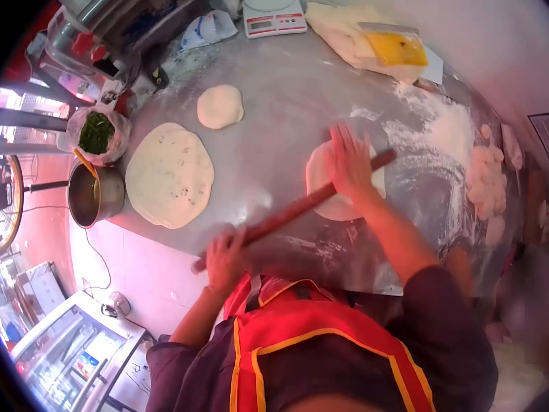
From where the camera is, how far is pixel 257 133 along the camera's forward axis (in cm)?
43.4

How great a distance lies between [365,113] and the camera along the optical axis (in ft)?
1.43

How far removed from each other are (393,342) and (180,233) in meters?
0.46

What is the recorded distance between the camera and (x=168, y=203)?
0.44m

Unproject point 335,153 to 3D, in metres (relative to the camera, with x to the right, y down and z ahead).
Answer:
(0.121, -0.108, 0.405)

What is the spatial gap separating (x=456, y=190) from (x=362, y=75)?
450mm

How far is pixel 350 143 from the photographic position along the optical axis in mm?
397

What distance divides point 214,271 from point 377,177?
1.390ft

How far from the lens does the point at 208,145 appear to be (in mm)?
437

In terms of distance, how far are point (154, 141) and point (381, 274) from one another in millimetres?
683

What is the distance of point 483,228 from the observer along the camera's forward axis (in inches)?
19.19

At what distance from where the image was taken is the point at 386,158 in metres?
0.44

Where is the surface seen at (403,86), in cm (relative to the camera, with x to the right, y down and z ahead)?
(34.0, -33.3, 42.6)

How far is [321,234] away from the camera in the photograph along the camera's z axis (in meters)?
0.48

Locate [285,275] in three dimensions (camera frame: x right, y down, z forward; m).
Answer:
(0.026, 0.173, 0.509)

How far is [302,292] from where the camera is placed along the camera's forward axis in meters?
0.45

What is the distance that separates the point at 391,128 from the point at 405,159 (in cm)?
8.8
